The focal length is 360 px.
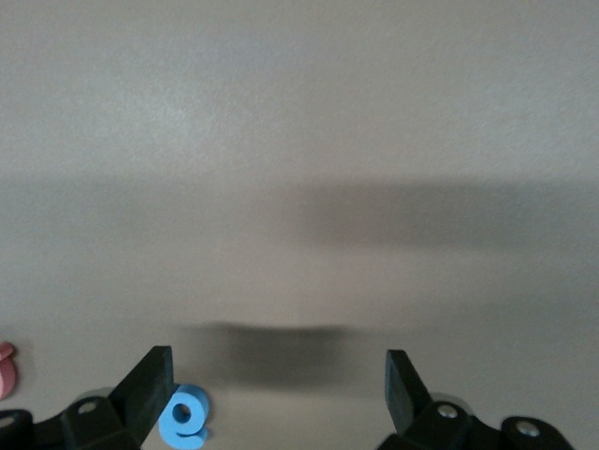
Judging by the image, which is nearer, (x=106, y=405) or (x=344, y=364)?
(x=106, y=405)

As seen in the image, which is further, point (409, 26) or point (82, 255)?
point (82, 255)

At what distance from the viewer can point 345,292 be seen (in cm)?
17.4

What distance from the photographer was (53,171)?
0.171m

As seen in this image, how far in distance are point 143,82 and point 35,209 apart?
0.270 feet

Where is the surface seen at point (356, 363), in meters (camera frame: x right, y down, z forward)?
(0.027, 0.067, 0.181)

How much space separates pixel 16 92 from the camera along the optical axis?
0.542 ft

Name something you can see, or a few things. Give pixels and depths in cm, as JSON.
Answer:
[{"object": "small blue round letter", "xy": [183, 418], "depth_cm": 18.7}]

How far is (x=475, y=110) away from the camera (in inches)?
6.17

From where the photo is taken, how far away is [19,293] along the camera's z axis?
0.601 feet

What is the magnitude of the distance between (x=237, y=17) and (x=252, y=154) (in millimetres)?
58

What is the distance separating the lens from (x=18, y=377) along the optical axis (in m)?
0.191

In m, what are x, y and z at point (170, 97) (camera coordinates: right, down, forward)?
(-0.059, -0.059, 0.162)

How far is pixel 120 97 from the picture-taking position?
0.163 m

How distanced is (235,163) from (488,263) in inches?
4.96

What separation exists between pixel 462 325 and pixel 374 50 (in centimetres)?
13.3

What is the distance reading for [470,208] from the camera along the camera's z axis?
164 mm

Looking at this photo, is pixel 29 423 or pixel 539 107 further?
pixel 539 107
